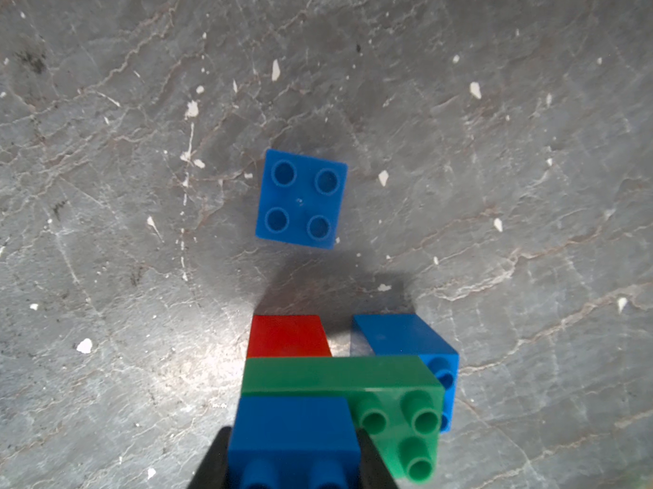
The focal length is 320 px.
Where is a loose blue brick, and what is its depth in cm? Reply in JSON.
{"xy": [301, 198], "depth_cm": 12.2}
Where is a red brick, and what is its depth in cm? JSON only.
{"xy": [284, 335], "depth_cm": 13.0}
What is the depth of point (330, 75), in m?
0.131
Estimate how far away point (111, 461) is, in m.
0.164
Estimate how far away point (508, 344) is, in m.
0.162
